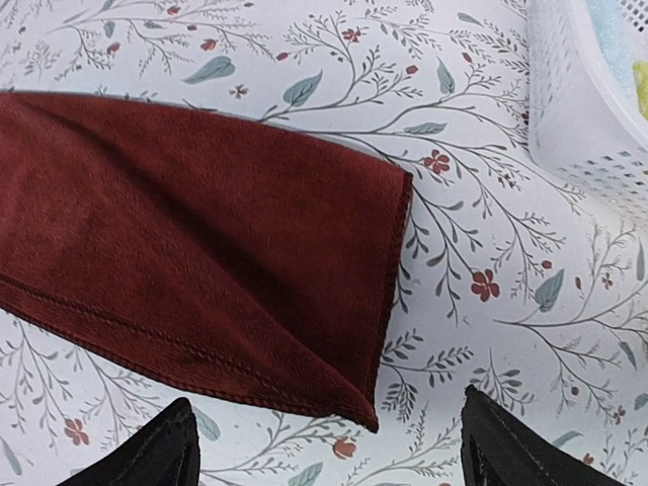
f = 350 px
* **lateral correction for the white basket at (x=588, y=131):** right
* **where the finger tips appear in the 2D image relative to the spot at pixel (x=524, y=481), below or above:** above
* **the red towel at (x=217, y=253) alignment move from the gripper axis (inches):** left: 2.1 and up: 0.5
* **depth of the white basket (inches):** 5.0
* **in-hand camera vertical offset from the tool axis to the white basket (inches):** up: 3.2
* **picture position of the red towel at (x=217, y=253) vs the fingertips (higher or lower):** higher
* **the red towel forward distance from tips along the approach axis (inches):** 3.2
